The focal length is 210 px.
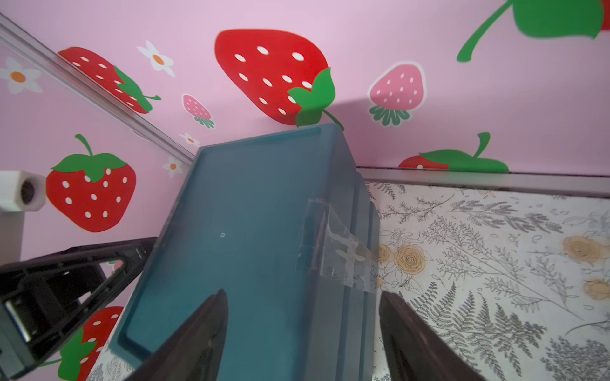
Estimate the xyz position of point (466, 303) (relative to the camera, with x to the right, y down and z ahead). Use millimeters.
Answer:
(203, 133, 262)

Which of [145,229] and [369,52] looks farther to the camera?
[145,229]

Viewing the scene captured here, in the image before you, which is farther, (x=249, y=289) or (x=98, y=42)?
(x=98, y=42)

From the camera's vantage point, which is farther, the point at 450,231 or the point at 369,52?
the point at 450,231

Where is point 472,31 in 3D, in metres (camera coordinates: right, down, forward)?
(0.162, -0.136, 0.201)

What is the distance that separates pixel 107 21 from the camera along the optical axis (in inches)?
13.36

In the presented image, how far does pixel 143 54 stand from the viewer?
0.377 m

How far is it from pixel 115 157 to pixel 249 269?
62.5 cm

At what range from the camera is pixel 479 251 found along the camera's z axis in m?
0.278

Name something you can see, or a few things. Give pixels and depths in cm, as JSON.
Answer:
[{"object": "drawer", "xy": [247, 230], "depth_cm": 17.8}, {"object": "wall", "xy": [359, 105], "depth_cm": 31.2}]

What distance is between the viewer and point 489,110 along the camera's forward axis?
0.253m

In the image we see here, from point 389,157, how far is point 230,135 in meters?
0.357

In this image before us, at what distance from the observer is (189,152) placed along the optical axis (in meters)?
0.701

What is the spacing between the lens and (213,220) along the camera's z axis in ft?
0.662

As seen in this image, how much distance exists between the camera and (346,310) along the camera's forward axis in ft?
0.610

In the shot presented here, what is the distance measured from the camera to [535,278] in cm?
24.5

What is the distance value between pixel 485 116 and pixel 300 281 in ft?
0.943

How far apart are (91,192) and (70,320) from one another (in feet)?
1.757
